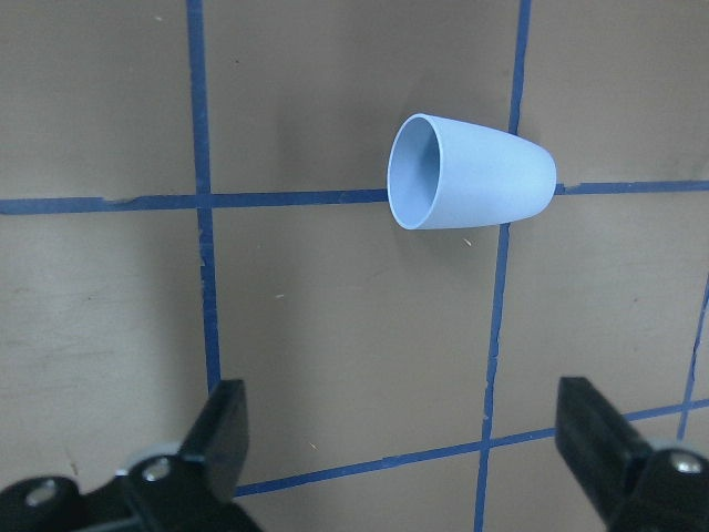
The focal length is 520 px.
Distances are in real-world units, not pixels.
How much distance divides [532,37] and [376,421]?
336mm

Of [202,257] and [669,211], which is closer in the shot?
[202,257]

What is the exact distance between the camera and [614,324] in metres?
0.50

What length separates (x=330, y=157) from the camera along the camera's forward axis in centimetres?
37.8

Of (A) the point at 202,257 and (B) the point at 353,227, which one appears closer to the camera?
(A) the point at 202,257

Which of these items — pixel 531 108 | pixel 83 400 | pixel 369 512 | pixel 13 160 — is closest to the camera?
pixel 13 160

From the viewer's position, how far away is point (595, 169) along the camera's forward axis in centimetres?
44.6

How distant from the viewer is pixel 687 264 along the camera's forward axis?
50.5cm

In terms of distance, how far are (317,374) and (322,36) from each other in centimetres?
25.3

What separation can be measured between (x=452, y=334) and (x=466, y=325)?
0.59 inches

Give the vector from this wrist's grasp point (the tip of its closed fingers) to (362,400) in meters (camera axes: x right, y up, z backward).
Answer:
(-0.012, -0.076, -0.278)

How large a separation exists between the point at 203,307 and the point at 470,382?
0.792 ft

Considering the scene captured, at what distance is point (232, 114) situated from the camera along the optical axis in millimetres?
350

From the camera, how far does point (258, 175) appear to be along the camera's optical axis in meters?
0.37

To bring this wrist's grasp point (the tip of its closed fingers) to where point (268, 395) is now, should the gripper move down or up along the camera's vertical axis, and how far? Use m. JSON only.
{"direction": "down", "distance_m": 0.065}

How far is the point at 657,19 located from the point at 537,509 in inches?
18.52

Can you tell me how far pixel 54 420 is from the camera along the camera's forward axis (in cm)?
36.7

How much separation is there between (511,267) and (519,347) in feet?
0.26

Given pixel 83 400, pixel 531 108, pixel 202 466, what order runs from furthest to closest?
1. pixel 531 108
2. pixel 83 400
3. pixel 202 466

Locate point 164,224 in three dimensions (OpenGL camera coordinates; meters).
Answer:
(-0.137, 0.027, -0.356)

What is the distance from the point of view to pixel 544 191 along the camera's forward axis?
1.201 ft

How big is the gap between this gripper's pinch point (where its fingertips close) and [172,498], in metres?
0.08

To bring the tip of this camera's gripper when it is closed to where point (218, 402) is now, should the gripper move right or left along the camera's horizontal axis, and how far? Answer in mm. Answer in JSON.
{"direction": "left", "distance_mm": 48}

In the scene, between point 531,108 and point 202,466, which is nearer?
point 202,466

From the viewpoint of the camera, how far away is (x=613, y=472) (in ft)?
0.36

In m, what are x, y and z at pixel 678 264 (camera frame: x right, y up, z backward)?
(0.306, 0.000, -0.502)

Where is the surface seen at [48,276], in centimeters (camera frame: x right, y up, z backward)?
(-20.9, -0.8, -34.3)
